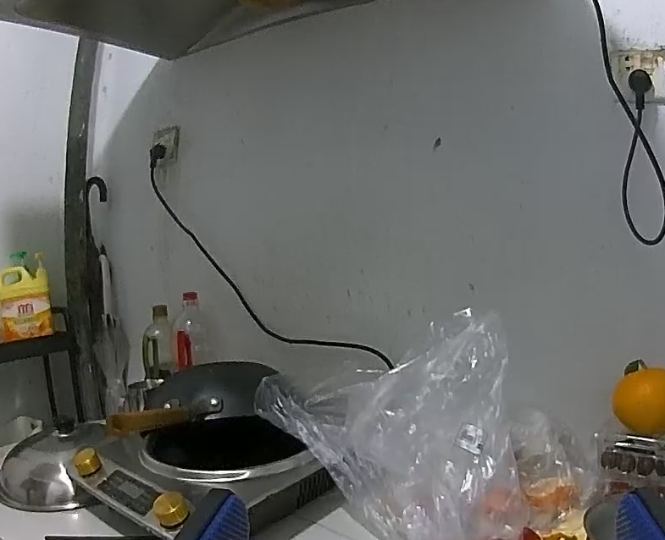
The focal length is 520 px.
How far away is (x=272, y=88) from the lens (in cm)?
102.6

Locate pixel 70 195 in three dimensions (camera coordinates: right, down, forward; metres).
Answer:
(-0.709, -0.219, 1.273)

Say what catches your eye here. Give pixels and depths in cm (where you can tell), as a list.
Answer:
- large orange (647, 395): 54.6 cm
- crumpled clear bag (414, 438)

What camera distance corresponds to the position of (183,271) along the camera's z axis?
1.156m

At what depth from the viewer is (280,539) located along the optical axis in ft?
1.959

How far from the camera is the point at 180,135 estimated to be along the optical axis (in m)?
1.171

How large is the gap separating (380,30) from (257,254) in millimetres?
491

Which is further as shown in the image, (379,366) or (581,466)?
(379,366)

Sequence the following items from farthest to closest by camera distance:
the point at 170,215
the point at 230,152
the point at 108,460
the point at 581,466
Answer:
the point at 170,215 → the point at 230,152 → the point at 108,460 → the point at 581,466

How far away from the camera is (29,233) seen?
127.3 centimetres

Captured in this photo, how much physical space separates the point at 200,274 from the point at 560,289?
29.40 inches

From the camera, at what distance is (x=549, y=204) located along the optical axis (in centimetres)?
74.1

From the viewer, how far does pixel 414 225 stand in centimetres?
86.1

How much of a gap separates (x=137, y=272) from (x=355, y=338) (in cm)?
63.7

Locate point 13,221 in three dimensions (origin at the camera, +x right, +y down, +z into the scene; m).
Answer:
(-0.882, -0.163, 1.236)

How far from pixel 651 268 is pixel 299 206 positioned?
0.627 metres

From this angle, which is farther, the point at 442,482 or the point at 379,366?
the point at 379,366

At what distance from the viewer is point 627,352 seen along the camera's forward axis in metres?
0.676
